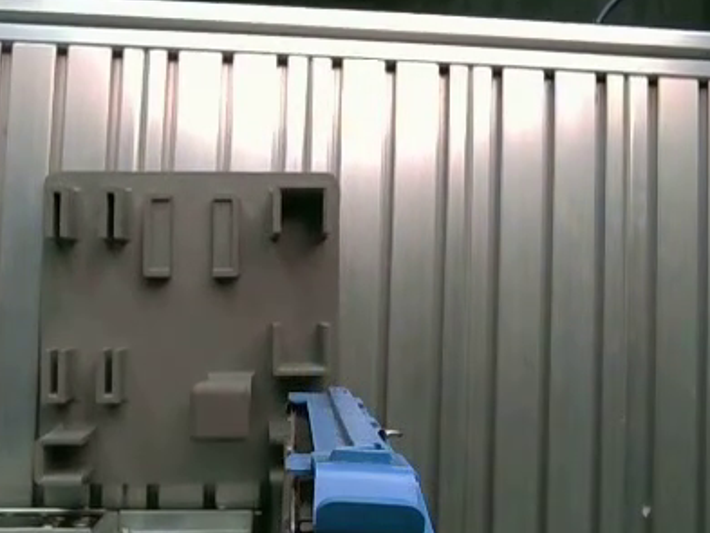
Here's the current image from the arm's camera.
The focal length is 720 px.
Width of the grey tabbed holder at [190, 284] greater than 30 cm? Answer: no
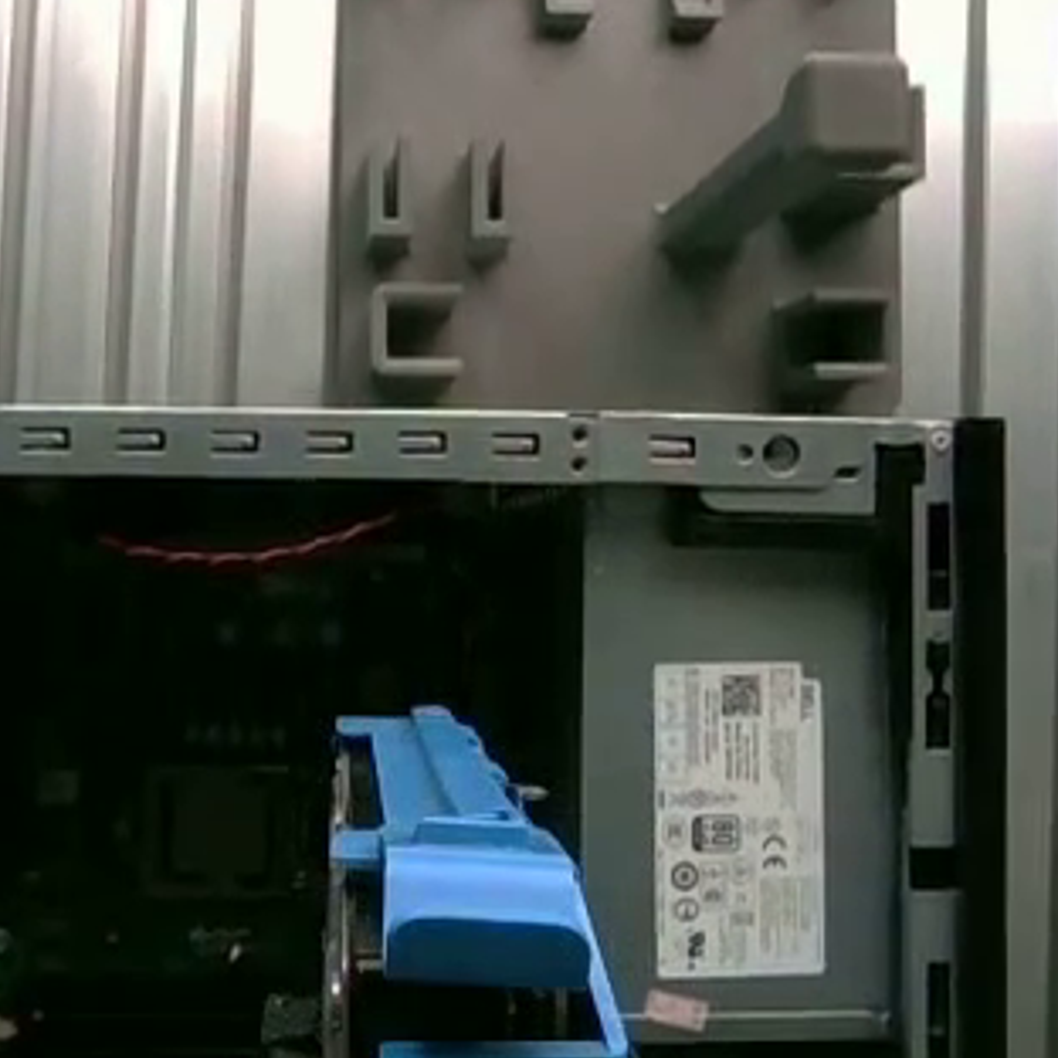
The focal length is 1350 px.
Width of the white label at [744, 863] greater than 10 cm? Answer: no
